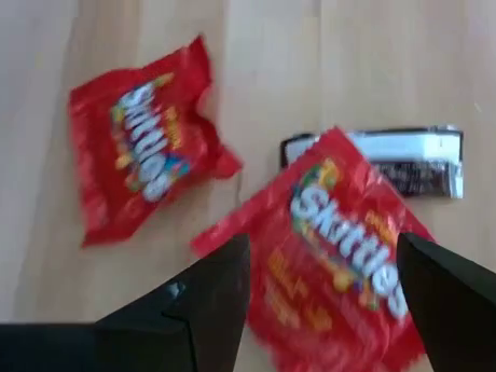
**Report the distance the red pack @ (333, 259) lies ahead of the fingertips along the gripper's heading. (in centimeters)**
1.5 cm

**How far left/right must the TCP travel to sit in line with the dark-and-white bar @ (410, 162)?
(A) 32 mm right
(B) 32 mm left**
(A)

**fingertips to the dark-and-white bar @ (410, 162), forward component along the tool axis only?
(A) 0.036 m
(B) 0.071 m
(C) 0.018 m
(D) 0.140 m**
(A)

